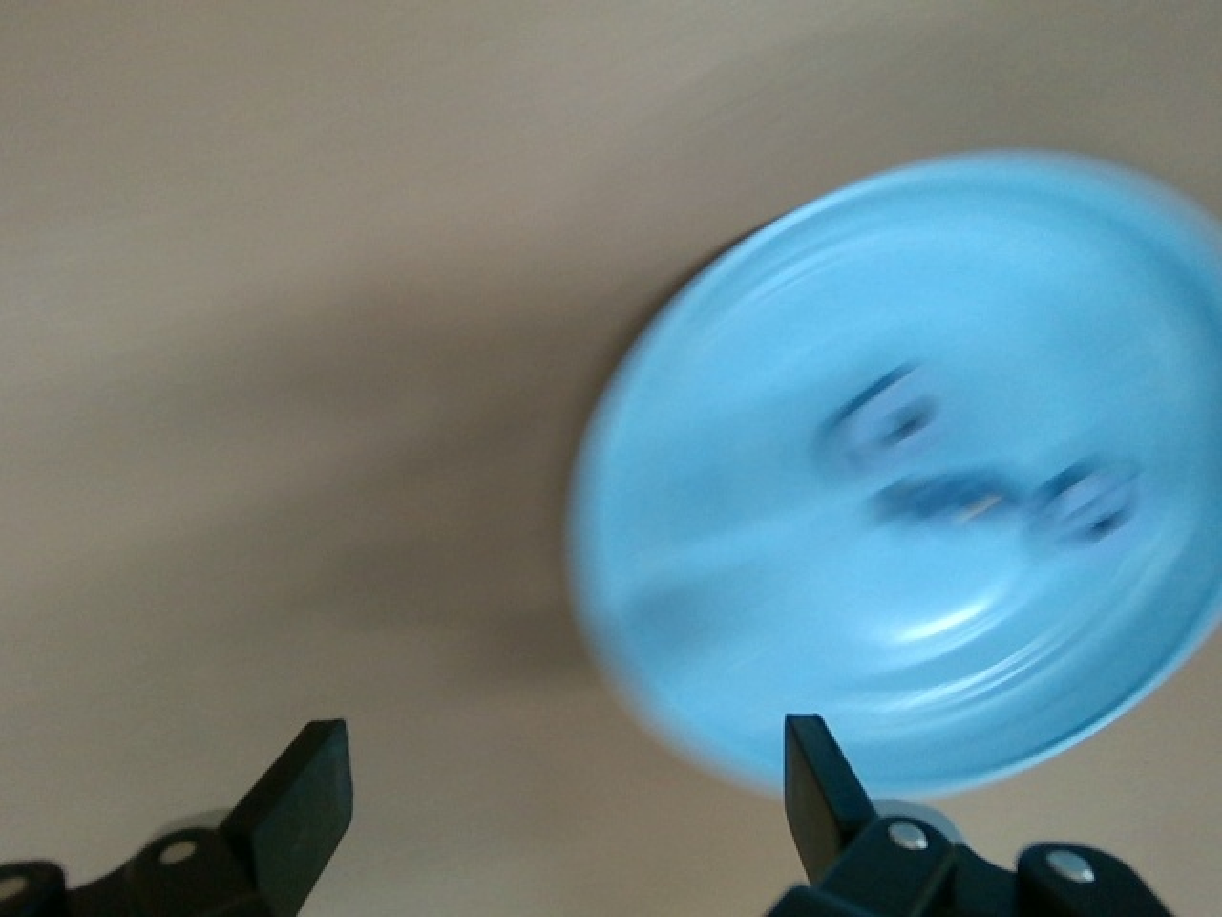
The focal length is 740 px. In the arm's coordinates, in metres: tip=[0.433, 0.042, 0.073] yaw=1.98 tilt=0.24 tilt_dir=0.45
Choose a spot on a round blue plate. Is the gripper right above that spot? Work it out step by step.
Round blue plate: at (898, 488)
Spot straight below the gripper: (576, 563)
Offset right in the picture: about 0.100 m
Offset up in the picture: about 0.025 m
Picture right, in the arm's axes = (cos(yaw), sin(yaw)) = (cos(1.98), sin(1.98)) = (-0.398, 0.917)
Picture up, in the arm's axes = (-sin(yaw), cos(yaw)) = (-0.917, -0.398)
Move = offset right * picture right + offset up * picture up = 0.100 * (-0.398, 0.917) + 0.025 * (-0.917, -0.398) = (-0.063, 0.082) m
New position = tip + move = (0.433, 0.042) + (-0.063, 0.082) = (0.370, 0.124) m
Length of the move = sqrt((-0.063)^2 + 0.082^2) = 0.103 m
Lined up (within 0.02 m)? 0.103 >= 0.02, so no
